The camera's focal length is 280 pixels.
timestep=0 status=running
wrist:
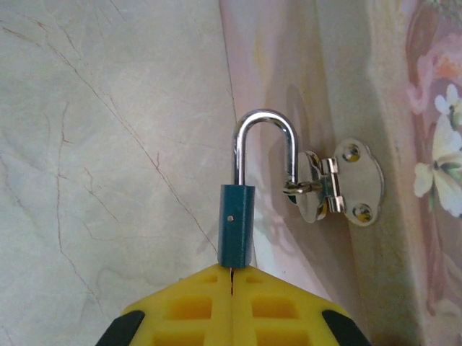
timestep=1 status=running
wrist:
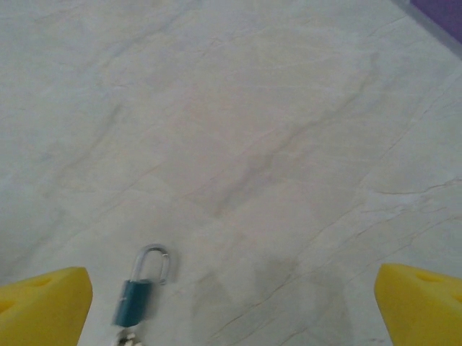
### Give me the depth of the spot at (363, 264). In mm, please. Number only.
169

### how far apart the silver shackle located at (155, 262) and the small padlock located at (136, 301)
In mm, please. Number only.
27

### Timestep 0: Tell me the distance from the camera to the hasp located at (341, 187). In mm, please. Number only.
76

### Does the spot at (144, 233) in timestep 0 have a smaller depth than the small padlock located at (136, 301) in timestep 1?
Yes.

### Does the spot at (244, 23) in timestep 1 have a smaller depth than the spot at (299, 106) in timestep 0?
No.

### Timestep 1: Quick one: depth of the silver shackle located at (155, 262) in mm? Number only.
190

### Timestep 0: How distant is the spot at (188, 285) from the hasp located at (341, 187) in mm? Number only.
49

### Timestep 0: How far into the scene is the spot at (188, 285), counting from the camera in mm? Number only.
76

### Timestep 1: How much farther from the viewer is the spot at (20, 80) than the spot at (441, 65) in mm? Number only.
62

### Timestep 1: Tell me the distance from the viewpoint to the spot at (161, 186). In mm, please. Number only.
207

